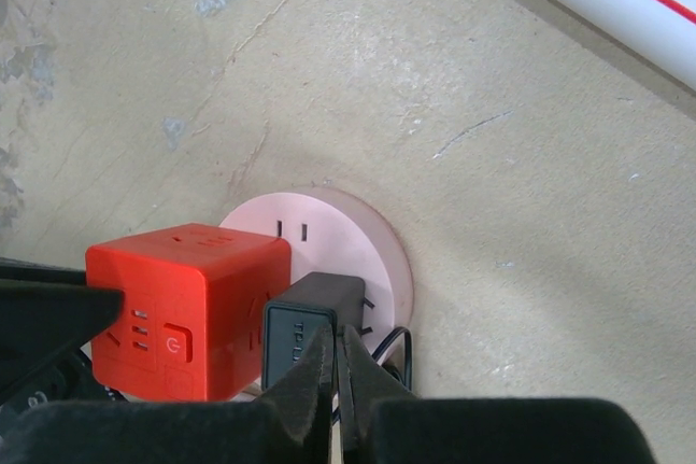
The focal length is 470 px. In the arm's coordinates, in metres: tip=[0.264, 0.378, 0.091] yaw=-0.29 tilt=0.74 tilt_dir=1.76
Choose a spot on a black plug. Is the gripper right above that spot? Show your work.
Black plug: at (303, 311)
Where the gripper would land: (387, 295)
Error right in the picture ≈ -0.012 m
Error up in the picture ≈ 0.007 m, after correcting for the viewing angle (in raw pixels, the point is below the landing spot)
Picture right, in the arm's axes = (cos(yaw), sin(yaw)) = (cos(-0.29), sin(-0.29)) = (0.958, -0.286)
Picture up, in the arm's axes = (-sin(yaw), cos(yaw)) = (0.286, 0.958)
Move = error right * picture right + error up * picture up = -0.012 * (0.958, -0.286) + 0.007 * (0.286, 0.958) = (-0.009, 0.010) m
New position = tip + move = (0.264, 0.378) + (-0.009, 0.010) = (0.255, 0.388) m
Length of the move = sqrt((-0.009)^2 + 0.010^2) = 0.013 m
Lined up (within 0.02 m)? 0.013 < 0.02, so yes
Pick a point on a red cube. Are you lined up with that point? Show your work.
Red cube: at (185, 306)
Where the gripper would land: (387, 295)
Error right in the picture ≈ -0.055 m
Error up in the picture ≈ 0.006 m, after correcting for the viewing angle (in raw pixels, the point is below the landing spot)
Picture right, in the arm's axes = (cos(yaw), sin(yaw)) = (cos(-0.29), sin(-0.29)) = (0.958, -0.286)
Picture up, in the arm's axes = (-sin(yaw), cos(yaw)) = (0.286, 0.958)
Move = error right * picture right + error up * picture up = -0.055 * (0.958, -0.286) + 0.006 * (0.286, 0.958) = (-0.051, 0.021) m
New position = tip + move = (0.264, 0.378) + (-0.051, 0.021) = (0.213, 0.399) m
Length of the move = sqrt((-0.051)^2 + 0.021^2) = 0.055 m
Lined up (within 0.02 m)? 0.055 >= 0.02, so no
